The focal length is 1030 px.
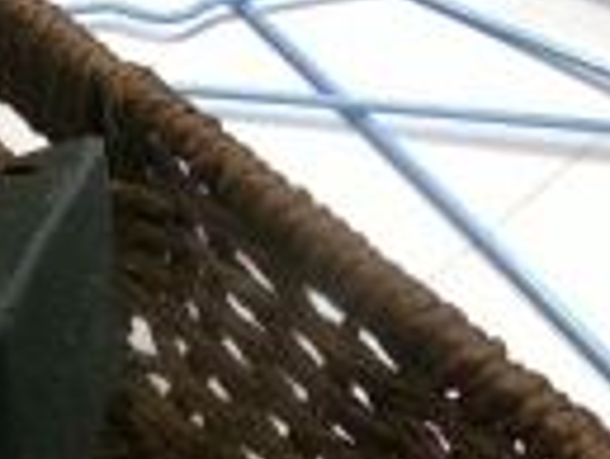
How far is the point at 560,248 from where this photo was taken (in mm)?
318

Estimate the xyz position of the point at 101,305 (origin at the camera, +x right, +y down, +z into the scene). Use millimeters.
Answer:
(-21, 8, 107)

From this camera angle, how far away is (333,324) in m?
0.162

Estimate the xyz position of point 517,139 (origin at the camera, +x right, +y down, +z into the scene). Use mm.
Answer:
(72, -30, 349)

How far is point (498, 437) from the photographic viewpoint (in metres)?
0.141

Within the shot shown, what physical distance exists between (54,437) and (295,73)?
0.914 feet

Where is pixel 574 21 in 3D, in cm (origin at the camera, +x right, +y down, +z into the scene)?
(10.4, -7.9, 39.7)

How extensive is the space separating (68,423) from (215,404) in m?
0.101

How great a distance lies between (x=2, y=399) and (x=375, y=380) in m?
0.087

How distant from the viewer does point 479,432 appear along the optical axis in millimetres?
145

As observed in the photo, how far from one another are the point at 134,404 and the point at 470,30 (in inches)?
8.89

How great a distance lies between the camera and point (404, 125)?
34.7 cm

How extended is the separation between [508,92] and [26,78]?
0.212 meters

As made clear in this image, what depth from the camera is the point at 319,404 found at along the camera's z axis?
17.2 centimetres

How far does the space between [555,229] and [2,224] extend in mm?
252

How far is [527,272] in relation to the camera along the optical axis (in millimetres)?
305

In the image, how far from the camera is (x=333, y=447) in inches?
6.82

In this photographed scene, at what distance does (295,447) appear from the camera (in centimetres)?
18.2
